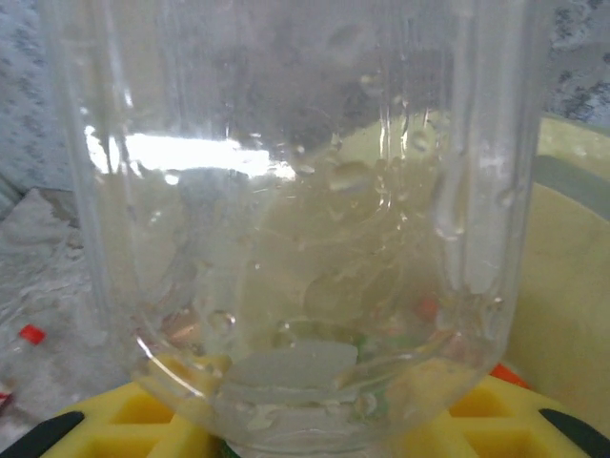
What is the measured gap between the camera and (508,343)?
0.41 metres

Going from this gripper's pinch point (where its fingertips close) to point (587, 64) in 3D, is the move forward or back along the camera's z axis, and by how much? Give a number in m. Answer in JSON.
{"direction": "forward", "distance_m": 0.235}

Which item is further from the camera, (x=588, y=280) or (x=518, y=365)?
(x=518, y=365)

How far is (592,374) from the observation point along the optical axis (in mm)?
291

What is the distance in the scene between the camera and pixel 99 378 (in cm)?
50.2

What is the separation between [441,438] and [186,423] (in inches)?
1.59

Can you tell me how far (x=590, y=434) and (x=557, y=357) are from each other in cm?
34.3

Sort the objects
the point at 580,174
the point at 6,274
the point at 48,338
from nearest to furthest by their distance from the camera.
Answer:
1. the point at 580,174
2. the point at 48,338
3. the point at 6,274

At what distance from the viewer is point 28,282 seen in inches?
24.37

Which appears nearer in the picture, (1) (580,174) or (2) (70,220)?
(1) (580,174)

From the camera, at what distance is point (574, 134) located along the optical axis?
244mm

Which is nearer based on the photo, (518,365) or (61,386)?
(518,365)

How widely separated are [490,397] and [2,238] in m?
0.87

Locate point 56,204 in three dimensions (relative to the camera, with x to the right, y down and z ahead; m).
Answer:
(-0.489, -0.049, 0.723)

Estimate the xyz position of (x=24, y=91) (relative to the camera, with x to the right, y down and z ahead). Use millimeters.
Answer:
(-411, -201, 537)

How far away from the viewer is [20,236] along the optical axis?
686mm

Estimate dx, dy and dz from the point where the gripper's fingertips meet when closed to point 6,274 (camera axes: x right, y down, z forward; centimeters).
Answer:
(-51.9, 4.2, 54.2)

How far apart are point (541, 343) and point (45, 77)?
0.68 metres

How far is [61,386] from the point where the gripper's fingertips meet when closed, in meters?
0.56

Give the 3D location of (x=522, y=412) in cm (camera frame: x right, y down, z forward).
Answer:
(3.6, 3.0, 6.1)

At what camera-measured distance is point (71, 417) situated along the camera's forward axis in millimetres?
62

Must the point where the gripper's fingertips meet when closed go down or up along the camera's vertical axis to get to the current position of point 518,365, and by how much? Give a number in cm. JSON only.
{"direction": "down", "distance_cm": 11.4}

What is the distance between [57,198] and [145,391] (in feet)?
2.66

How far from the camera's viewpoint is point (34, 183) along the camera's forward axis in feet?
2.48

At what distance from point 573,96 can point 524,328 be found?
0.760 ft

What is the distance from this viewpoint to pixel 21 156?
684 millimetres

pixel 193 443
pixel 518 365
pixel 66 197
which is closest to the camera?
pixel 193 443
